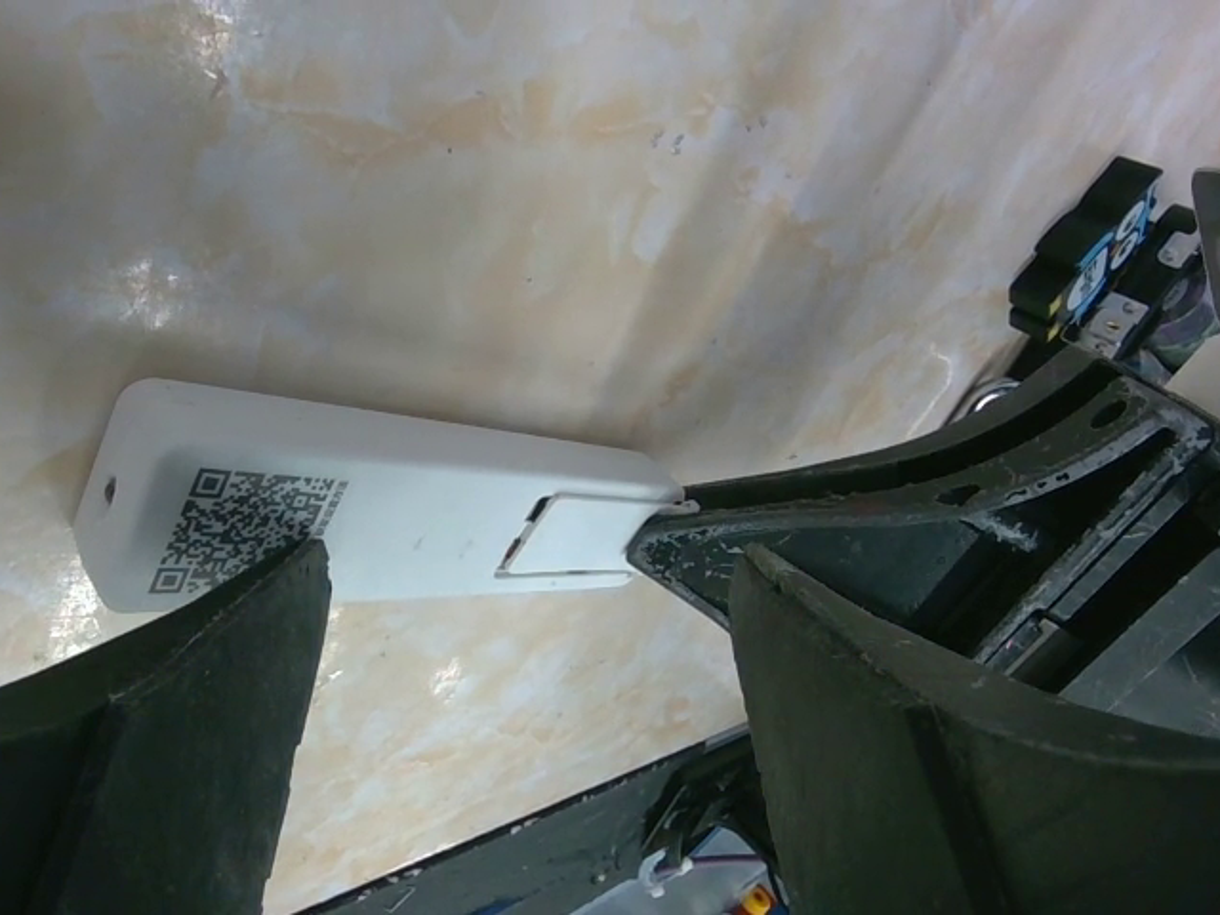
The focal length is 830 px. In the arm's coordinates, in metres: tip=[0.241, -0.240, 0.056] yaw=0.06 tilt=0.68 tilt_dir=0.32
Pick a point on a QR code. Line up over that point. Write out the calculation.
QR code: at (250, 513)
Where the gripper would land: (444, 493)
Offset right in the image ≈ -0.037 m
Offset up in the image ≈ 0.016 m (measured parallel to the ground, though from here the point appears below the landing spot)
Image right, in the arm's axes = (cos(yaw), sin(yaw)) = (cos(0.06), sin(0.06)) = (0.998, 0.060)
Image up, in the arm's axes = (-sin(yaw), cos(yaw)) = (-0.060, 0.998)
Move = offset right × image right + offset up × image up = -0.037 × (0.998, 0.060) + 0.016 × (-0.060, 0.998) = (-0.038, 0.014) m
Goal = tip + move = (0.241, -0.240) + (-0.038, 0.014) = (0.203, -0.226) m
Length of the move = √((-0.038)² + 0.014²) = 0.040 m
Lined up to begin with (within 0.02 m)? 0.040 ≥ 0.02, so no
